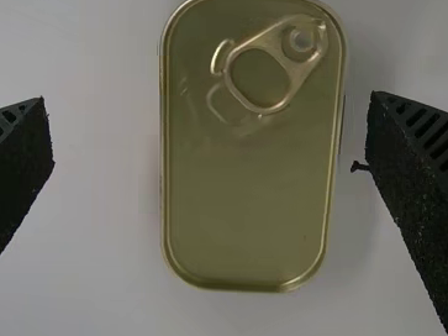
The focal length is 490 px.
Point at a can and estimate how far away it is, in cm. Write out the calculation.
Position in the image: (252, 59)
Endpoints: (162, 140), (338, 140)
Apparent span = 338 - 162 = 176 px
Physical span ≈ 5.8 cm
Distance from the camera = focal length * physical span / apparent span = 490 * 5.8 / 176 = 16.1 cm
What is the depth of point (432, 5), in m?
0.197
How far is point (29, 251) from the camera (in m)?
0.226
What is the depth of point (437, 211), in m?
0.087
